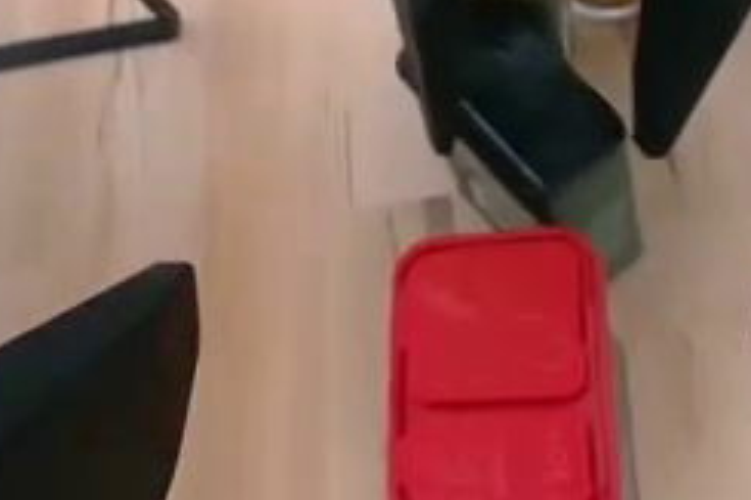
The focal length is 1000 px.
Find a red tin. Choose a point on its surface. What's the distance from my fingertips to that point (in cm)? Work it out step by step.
Where the fingertips would meet: pixel (496, 306), depth ≈ 11.0 cm
Red tin: pixel (495, 384), depth ≈ 20.8 cm
Ahead = object depth − fingertip depth = 20.8 − 11.0 = 9.8 cm
Right of the fingertips ≈ 0.9 cm
Down from the fingertips ≈ 3.4 cm
Distance = √(ahead² + right² + down²) = √(9.8² + 0.9² + 3.4²) = 10.4 cm
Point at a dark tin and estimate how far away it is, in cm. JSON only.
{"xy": [531, 136], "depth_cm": 23.2}
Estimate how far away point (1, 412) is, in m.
0.07
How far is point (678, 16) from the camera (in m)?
0.21
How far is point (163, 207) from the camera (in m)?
0.35
